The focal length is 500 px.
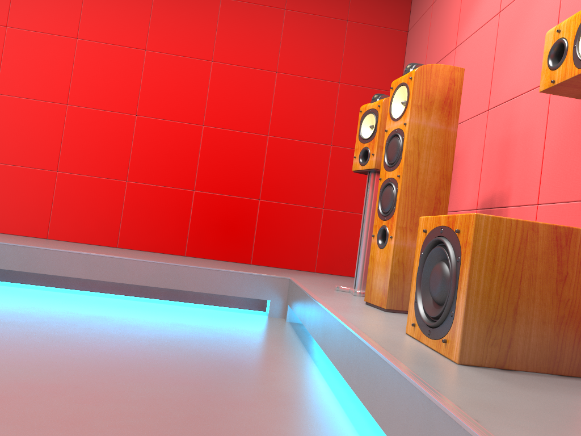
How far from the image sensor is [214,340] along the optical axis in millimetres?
2218

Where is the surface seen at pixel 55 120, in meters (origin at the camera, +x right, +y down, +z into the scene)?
(-1.73, -0.72, 3.70)

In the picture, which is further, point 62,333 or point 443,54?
point 443,54

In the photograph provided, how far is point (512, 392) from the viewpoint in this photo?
0.99 metres

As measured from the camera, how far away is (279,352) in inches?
84.8

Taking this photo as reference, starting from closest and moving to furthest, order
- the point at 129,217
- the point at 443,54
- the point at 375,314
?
the point at 375,314
the point at 443,54
the point at 129,217

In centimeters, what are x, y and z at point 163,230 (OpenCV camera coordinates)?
(-96, 9, 377)

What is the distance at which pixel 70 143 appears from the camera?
3.71 metres

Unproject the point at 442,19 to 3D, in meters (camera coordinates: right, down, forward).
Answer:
(1.00, -1.30, 3.31)

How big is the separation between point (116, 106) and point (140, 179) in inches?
22.6

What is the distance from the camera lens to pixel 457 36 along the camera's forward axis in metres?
3.03

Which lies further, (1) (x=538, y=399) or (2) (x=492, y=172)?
(2) (x=492, y=172)

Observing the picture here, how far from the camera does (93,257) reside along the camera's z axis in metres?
2.94

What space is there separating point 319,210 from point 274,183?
0.41 metres

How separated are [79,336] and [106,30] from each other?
8.63 feet

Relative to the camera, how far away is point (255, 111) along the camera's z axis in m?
3.88

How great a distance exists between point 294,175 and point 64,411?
9.34 ft

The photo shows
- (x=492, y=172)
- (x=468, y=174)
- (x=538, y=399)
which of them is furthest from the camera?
(x=468, y=174)

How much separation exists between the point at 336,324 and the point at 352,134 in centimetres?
252

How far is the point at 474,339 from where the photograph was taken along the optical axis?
119cm

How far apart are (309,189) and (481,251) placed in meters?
2.75

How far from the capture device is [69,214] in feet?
12.1

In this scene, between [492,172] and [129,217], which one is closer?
[492,172]
